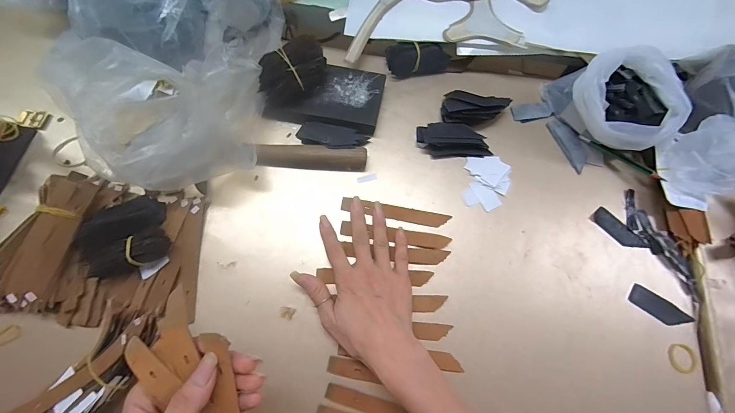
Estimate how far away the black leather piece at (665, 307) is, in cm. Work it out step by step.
Edges: (633, 284), (693, 322)
Real size ≈ 7.7 cm
Size in pixels = √((693 − 633)² + (322 − 284)²) = 71 px
Focal length ≈ 330 px
Depth = focal length × real size / size in pixels = 330 × 7.7 / 71 = 35.8 cm
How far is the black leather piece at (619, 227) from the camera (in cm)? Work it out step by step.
Edges: (598, 207), (647, 247)
Real size ≈ 7.5 cm
Size in pixels = √((647 − 598)² + (247 − 207)²) = 63 px
Depth = focal length × real size / size in pixels = 330 × 7.5 / 63 = 39.3 cm
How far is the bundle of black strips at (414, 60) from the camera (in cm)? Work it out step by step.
Edges: (387, 65), (450, 57)
Real size ≈ 8.6 cm
Size in pixels = √((450 − 387)² + (65 − 57)²) = 64 px
Depth = focal length × real size / size in pixels = 330 × 8.6 / 64 = 44.3 cm
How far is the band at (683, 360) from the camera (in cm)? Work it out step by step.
Edges: (682, 343), (682, 373)
Real size ≈ 3.1 cm
Size in pixels = 373 − 343 = 30 px
Depth = focal length × real size / size in pixels = 330 × 3.1 / 30 = 34.1 cm
